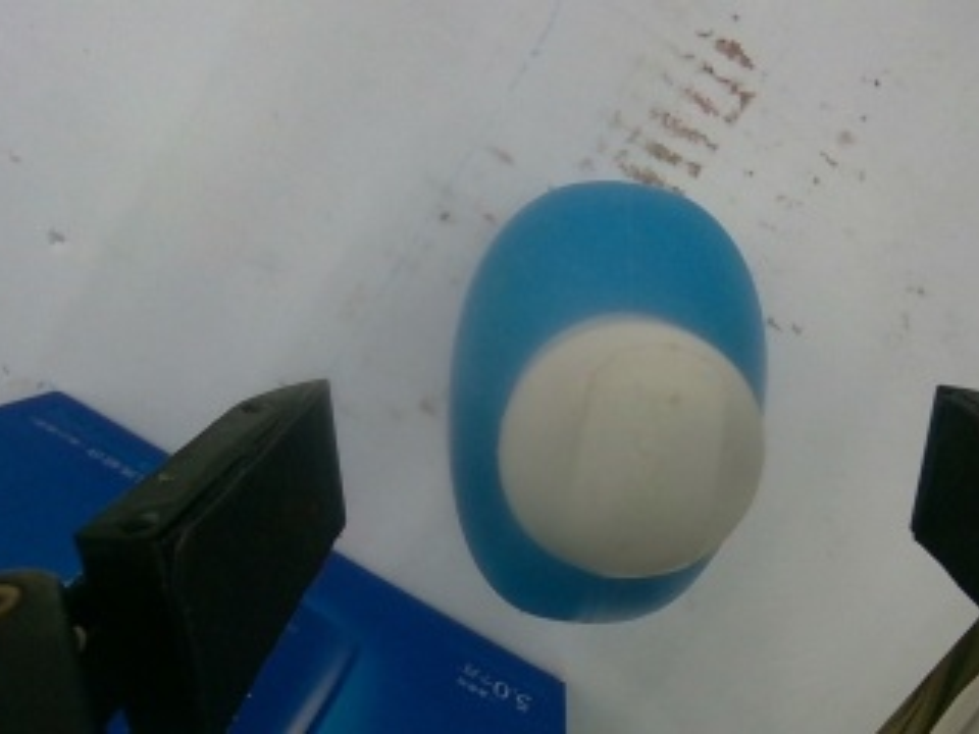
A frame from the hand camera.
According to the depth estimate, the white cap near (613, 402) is 3 inches from the camera.
